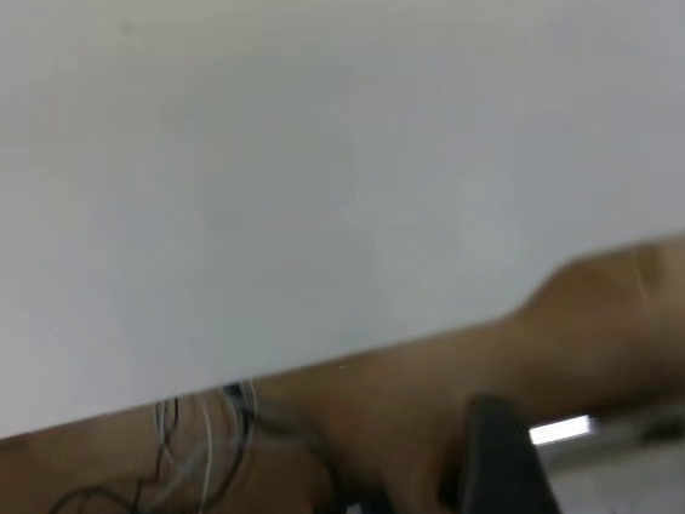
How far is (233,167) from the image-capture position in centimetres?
47.9

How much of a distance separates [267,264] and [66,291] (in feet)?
0.424

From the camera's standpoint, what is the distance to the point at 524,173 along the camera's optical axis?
1.545 ft

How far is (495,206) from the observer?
1.542 ft

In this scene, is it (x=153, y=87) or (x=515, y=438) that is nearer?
(x=515, y=438)

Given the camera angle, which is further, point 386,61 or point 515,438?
point 386,61

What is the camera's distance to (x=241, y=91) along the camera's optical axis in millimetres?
483

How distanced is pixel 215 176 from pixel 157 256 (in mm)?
63

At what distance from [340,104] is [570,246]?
0.562 ft

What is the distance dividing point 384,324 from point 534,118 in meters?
0.161

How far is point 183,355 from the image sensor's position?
1.543 ft

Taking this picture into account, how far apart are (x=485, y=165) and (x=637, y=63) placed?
4.49 inches

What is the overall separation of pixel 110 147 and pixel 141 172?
0.026 m

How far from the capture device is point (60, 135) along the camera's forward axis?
48.6 centimetres

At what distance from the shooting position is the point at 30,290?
0.478 meters

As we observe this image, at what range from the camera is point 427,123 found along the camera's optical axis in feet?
1.563

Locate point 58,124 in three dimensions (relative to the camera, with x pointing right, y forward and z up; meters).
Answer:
(-0.183, 0.486, 0.085)

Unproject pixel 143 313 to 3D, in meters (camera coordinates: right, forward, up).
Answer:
(-0.126, 0.474, -0.036)

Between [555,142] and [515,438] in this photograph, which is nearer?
[515,438]

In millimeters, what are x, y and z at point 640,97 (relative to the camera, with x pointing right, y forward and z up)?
(187, 472, 100)

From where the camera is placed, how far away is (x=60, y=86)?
488 mm
